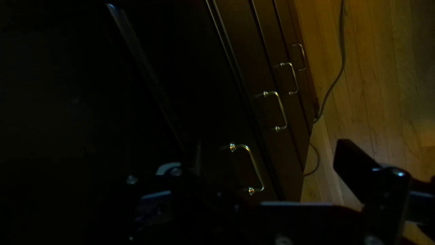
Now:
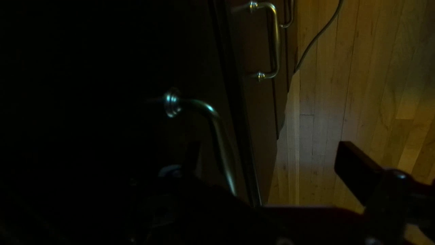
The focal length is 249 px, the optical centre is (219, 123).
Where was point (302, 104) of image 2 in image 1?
[333, 143]
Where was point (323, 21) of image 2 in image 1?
[333, 76]
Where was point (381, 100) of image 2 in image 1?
[402, 132]
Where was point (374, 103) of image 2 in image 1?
[397, 135]
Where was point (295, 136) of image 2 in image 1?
[333, 172]
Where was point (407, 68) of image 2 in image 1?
[416, 103]
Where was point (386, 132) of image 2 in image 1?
[418, 159]
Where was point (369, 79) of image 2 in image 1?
[386, 115]
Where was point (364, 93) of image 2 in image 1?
[385, 128]
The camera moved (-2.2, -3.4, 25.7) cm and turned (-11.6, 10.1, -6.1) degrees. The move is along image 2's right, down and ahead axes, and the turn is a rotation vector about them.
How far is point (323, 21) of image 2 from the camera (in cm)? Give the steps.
In image 1: (333, 76)
Lens distortion: small
Without the rotation = (333, 76) rotated by (11.6, -10.1, 6.1) degrees = (295, 36)
Shift in x = 295 - 323 = -28 px
Pixels from centre = 295 - 219 = 76 px
Depth = (focal length · move right - pixels from centre · move ahead) / shift = (249 · (-2.2) - 76 · 25.7) / (-28) = (-547.8 - 1953.2) / (-28) = -2501 / (-28) = 89.3 cm
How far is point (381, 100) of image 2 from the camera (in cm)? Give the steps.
In image 1: (402, 132)
Lens distortion: small
Without the rotation = (402, 132) rotated by (11.6, -10.1, 6.1) degrees = (343, 98)
Shift in x = 343 - 381 = -38 px
Pixels from centre = 343 - 219 = 124 px
Depth = (focal length · move right - pixels from centre · move ahead) / shift = (249 · (-2.2) - 124 · 25.7) / (-38) = (-547.8 - 3186.8) / (-38) = -3734.6 / (-38) = 98.3 cm
